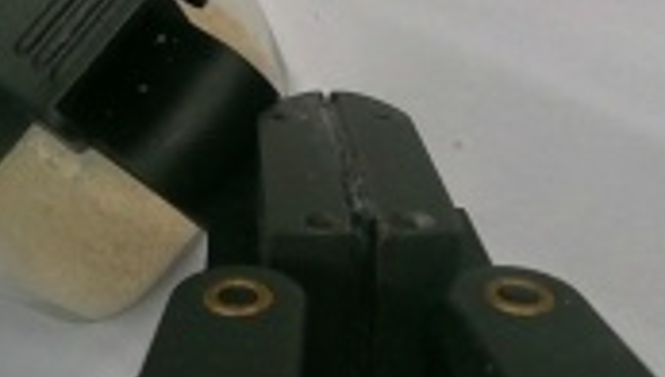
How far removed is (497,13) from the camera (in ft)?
0.57

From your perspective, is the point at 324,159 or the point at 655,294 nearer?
the point at 324,159

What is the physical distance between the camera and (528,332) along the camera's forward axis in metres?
0.07

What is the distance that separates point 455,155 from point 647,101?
37 mm

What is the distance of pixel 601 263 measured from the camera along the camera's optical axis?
0.501ft

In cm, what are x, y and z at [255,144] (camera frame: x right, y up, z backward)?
(-0.8, 0.5, -8.9)

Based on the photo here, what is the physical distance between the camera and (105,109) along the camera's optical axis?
0.270 ft

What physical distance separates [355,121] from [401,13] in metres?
0.09

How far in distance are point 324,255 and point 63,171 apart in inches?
2.22

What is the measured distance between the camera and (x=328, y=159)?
0.285ft

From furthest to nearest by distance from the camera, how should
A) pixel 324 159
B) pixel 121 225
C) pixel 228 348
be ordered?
1. pixel 121 225
2. pixel 324 159
3. pixel 228 348

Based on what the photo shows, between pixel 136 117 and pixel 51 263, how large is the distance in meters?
0.06

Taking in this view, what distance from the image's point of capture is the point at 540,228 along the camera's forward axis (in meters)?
0.16

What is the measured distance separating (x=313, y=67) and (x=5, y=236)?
0.259ft

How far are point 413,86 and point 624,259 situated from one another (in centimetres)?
5.1

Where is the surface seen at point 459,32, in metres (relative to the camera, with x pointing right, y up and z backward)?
(0.026, 0.032, -0.173)

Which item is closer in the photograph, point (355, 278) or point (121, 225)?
point (355, 278)

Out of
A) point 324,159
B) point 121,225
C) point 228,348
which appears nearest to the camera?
point 228,348

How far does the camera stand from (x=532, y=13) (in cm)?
17.2

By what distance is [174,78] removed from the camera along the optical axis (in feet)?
0.27

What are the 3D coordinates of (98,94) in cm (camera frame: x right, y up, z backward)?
(-2.4, 1.0, -8.2)

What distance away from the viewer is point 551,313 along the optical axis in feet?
0.23
